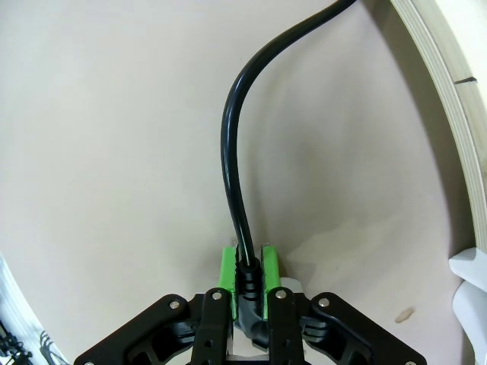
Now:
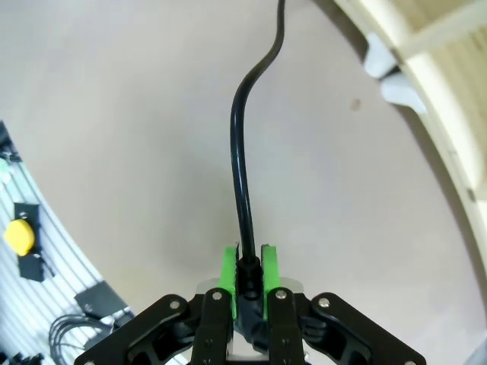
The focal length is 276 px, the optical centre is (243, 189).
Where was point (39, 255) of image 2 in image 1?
hidden
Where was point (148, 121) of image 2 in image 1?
[100, 265]
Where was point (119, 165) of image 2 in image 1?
[75, 294]
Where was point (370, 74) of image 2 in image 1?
[454, 274]
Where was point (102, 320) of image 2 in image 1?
hidden
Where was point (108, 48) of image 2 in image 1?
[55, 137]
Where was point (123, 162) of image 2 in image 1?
[78, 294]
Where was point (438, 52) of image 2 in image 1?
out of view
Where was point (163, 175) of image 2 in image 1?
[119, 325]
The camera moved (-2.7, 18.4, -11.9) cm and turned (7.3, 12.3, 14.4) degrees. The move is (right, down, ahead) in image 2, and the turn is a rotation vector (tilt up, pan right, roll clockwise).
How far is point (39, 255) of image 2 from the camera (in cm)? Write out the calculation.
In image 1: hidden, so can't triangulate
Depth ≈ 39.6 cm
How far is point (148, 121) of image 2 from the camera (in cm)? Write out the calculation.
In image 1: (100, 265)
Lens distortion: too large to triangulate
Depth ≈ 27.3 cm
